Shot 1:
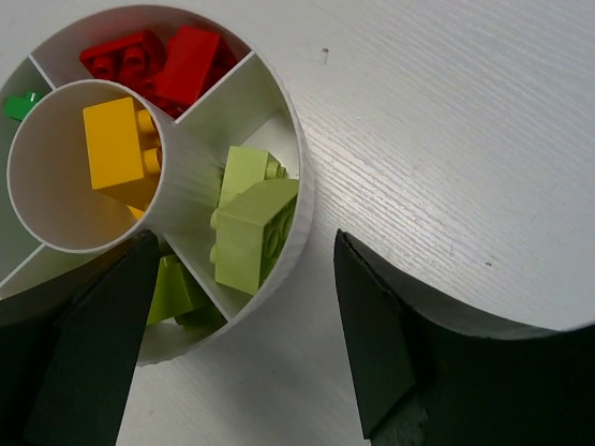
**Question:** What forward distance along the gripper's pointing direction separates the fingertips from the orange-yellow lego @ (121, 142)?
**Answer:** 2.5 centimeters

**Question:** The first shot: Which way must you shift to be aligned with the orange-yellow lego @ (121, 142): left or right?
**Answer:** left

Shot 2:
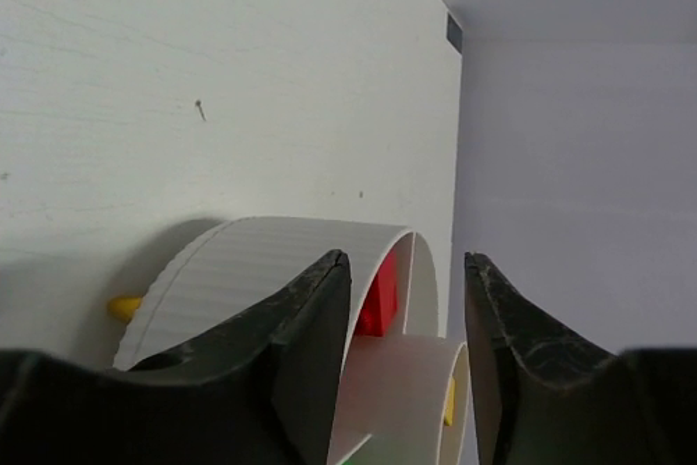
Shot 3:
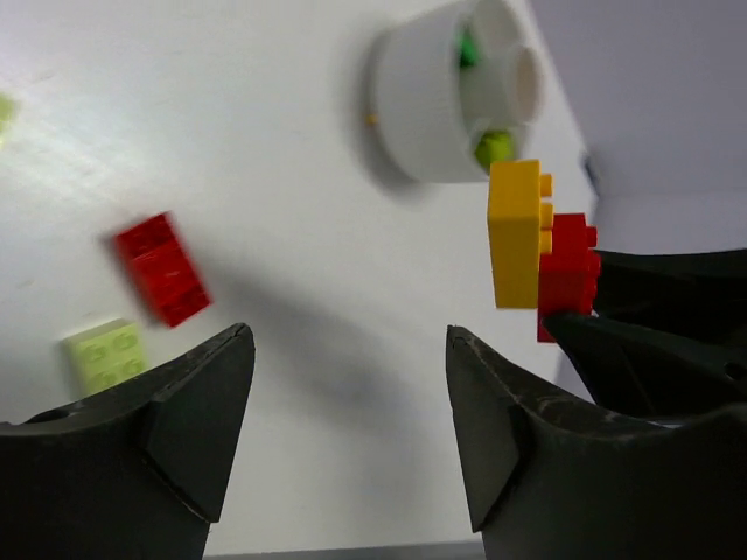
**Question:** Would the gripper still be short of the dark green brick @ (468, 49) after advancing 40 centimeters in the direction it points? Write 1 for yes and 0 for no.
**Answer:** 0

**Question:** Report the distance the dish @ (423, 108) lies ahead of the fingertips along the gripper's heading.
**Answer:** 24.3 centimeters

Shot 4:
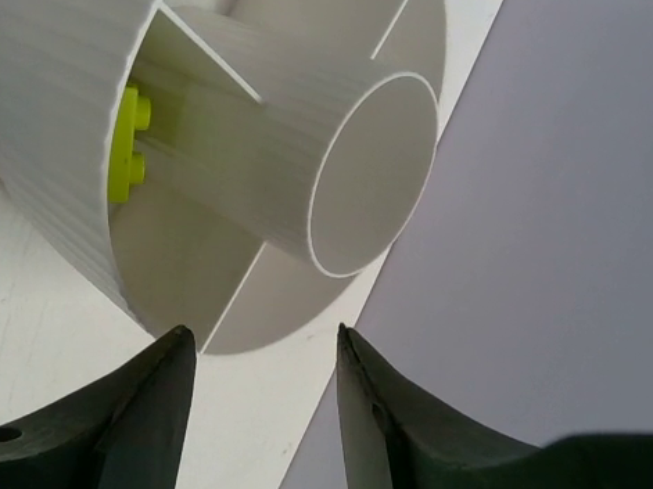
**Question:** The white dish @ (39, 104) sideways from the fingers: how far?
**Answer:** left by 5.4 centimeters

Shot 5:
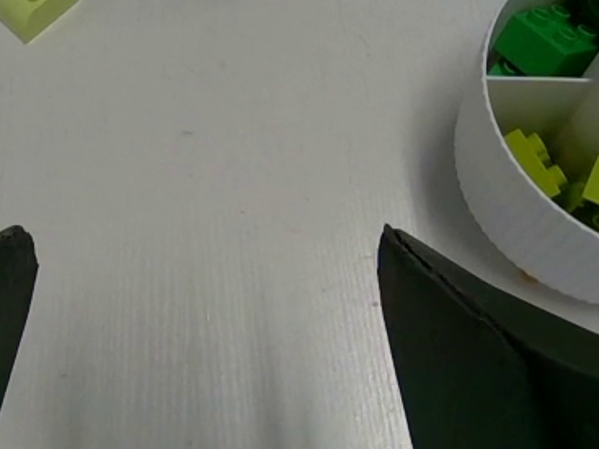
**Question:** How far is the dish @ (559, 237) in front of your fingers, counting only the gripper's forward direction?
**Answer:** 5.2 centimeters

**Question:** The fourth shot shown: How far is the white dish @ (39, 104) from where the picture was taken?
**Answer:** 13.0 centimeters

